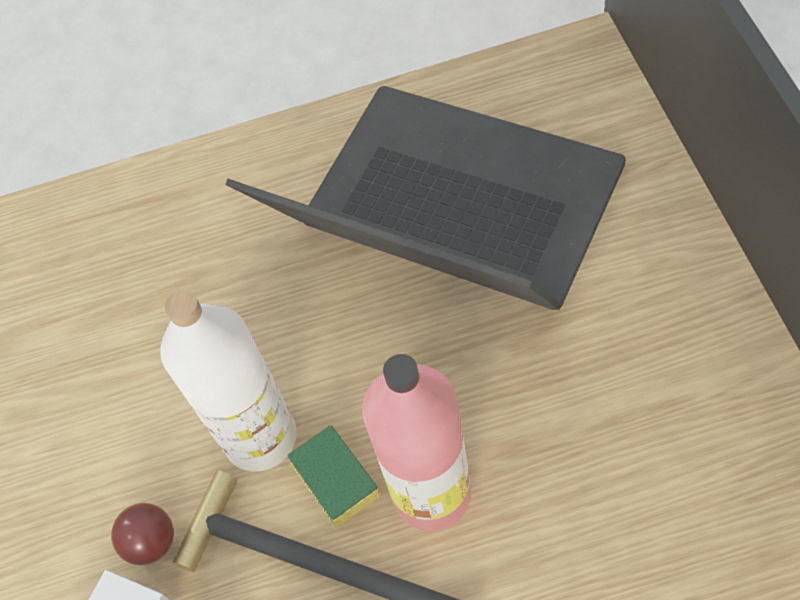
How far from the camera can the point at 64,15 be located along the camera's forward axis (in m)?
2.709

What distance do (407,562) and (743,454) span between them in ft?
1.261

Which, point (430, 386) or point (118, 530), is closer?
point (430, 386)

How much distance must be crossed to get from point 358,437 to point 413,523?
127mm

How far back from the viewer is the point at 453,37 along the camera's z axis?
2.517 m

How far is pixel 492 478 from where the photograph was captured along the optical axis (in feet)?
3.793

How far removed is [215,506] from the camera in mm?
1151

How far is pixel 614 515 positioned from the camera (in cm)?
112.0

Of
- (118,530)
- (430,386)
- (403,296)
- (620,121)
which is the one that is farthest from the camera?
(620,121)

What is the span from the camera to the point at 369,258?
131.8 cm

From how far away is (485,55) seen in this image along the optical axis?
1.465m

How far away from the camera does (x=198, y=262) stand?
4.413 feet

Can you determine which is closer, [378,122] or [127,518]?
[127,518]

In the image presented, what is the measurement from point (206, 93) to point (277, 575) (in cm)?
163.5

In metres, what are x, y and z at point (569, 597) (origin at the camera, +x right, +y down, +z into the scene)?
(0.176, 0.309, 1.083)

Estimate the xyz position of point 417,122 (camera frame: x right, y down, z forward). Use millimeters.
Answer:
(24, -239, 1404)

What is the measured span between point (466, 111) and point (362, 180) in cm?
17.4
